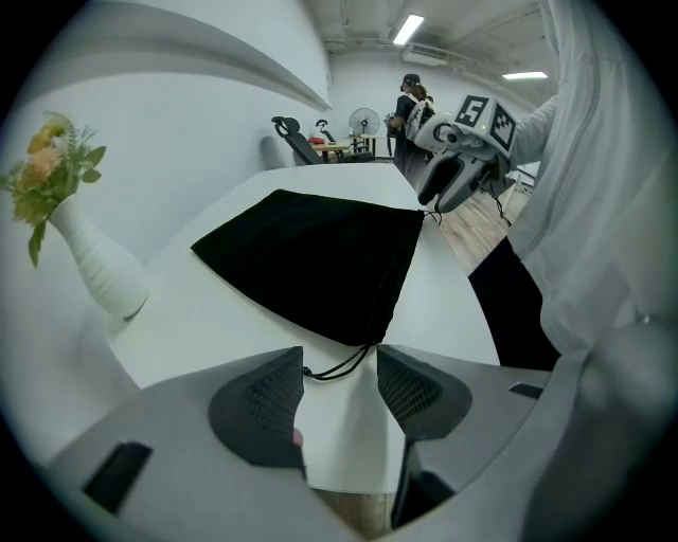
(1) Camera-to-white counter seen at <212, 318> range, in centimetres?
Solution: 14.7
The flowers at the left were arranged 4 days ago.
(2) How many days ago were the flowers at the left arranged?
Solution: 4 days ago
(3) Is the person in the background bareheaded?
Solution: No, a cap is worn
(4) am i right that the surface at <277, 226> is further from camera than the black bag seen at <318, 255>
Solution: Yep.
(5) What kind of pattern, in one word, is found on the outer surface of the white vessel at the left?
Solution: Ribbed
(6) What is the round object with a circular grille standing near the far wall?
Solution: An electric fan
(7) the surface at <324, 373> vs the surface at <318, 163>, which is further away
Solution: surface at <318, 163>
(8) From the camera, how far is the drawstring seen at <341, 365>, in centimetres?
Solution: 10.4
